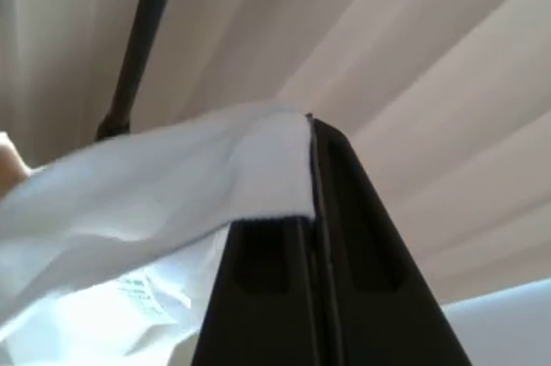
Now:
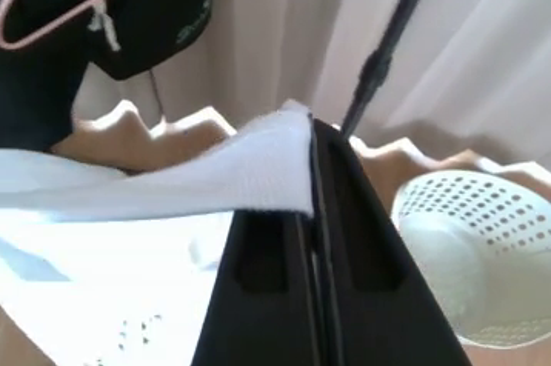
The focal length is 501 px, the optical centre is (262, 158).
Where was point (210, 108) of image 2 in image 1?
[2, 133]
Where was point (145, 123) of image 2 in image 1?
out of view
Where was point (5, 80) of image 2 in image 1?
out of view
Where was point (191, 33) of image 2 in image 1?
out of view
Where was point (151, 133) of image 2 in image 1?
out of view
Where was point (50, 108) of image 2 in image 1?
out of view
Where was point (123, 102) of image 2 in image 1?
out of view
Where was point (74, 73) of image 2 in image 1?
out of view
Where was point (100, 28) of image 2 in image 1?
out of view
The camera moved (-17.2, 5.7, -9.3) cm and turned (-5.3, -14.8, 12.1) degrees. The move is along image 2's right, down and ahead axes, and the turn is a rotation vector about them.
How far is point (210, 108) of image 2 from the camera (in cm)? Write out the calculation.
Same point in image 1: (2, 133)
Lens distortion: small
With the camera's turn undone = (2, 133) rotated by (5.3, 14.8, -12.1) degrees = (144, 128)
Disparity in x = 144 − 210 = -66 px
Pixels from centre = 144 − 262 = -118 px
Depth = (focal length × move right − pixels from centre × move ahead) / disparity = (501 × (-17.2) − (-118) × (-9.3)) / (-66) = (-8617.2 − 1097.4) / (-66) = -9714.6 / (-66) = 147.2 cm
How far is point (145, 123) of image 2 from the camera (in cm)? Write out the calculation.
Same point in image 1: out of view, so can't triangulate
Estimated depth ≈ 142.6 cm
